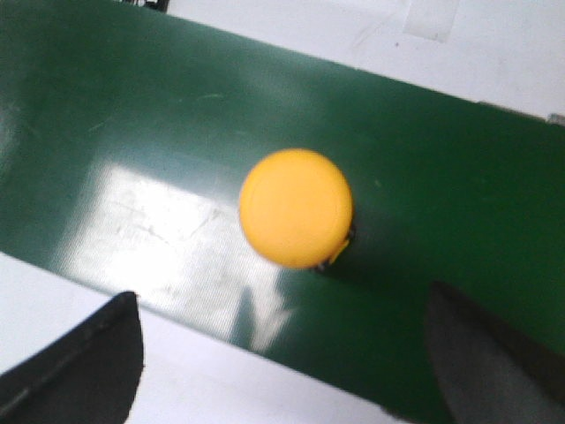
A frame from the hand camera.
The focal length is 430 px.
[INFO] fingertip plane to the yellow button at 295,198 (millimetres): 23
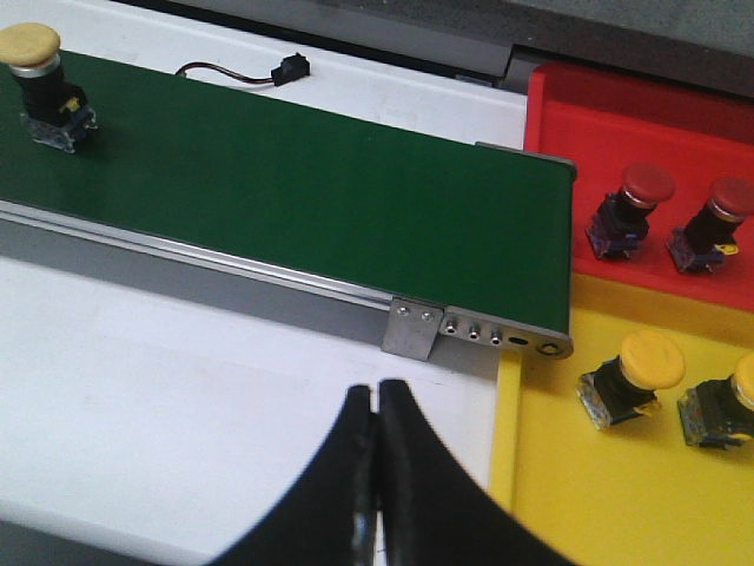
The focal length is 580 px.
[INFO] fingertip plane to the yellow tray at 616,495 (millimetres): 194
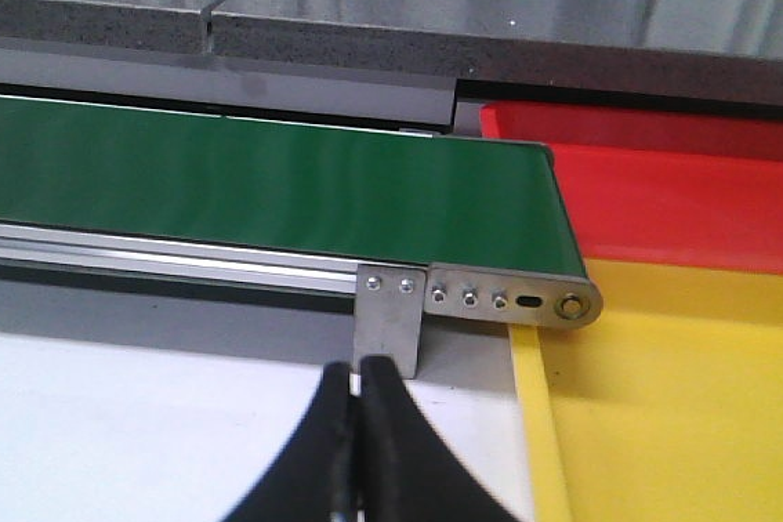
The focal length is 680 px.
[INFO] fingertip plane to the green conveyor belt at 73,166 (millimetres): 279
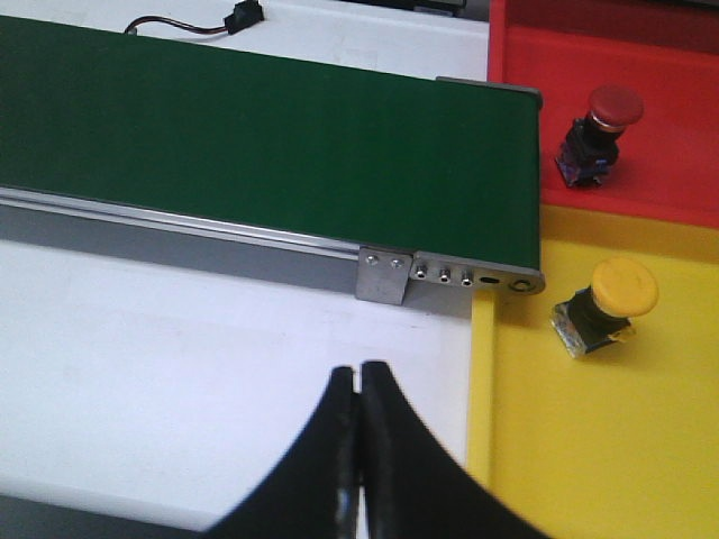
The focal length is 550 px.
[INFO] fingertip plane to the yellow button at 625,289 (millimetres): 200
